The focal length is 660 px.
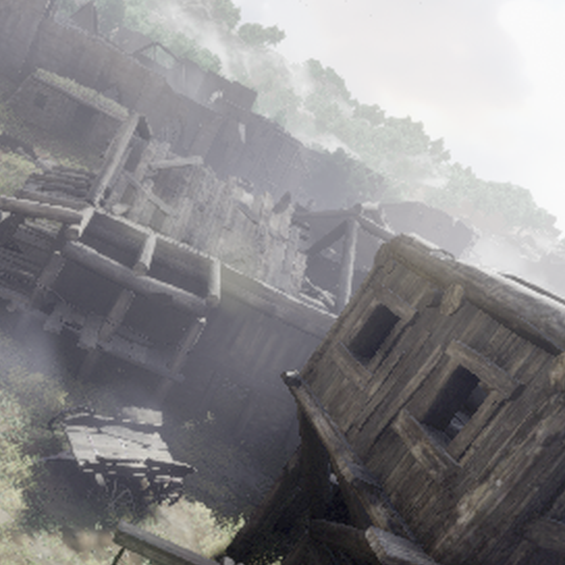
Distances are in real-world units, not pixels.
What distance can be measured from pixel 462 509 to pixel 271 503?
332 inches

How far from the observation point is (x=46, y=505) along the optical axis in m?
13.3

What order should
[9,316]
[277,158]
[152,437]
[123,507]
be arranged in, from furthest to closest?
[277,158], [9,316], [152,437], [123,507]

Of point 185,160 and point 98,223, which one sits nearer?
point 98,223

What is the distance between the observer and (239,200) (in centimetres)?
2451

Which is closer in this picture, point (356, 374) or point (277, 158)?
point (356, 374)

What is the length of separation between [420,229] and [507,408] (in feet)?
256

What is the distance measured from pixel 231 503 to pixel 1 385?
7390 mm

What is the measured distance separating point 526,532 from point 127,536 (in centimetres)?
430

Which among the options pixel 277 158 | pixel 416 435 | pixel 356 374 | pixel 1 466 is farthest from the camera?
pixel 277 158

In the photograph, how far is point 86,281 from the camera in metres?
20.8

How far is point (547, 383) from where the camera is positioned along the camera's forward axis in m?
7.76

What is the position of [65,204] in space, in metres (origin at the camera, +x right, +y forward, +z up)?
(-7.04, 20.54, 2.52)

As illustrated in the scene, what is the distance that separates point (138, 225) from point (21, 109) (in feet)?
77.5

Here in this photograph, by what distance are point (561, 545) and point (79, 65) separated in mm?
47537

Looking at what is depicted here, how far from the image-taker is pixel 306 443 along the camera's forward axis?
12.3 metres

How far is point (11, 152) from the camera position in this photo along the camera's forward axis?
33.5m

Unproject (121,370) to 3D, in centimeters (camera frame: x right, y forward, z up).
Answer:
(-544, 2147, -295)

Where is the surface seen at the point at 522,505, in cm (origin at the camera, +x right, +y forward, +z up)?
(247, 777, -242)

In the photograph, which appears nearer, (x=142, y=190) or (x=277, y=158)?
(x=142, y=190)

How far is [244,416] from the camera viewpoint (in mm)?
22528

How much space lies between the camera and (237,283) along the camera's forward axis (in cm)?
2166

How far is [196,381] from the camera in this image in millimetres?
22031
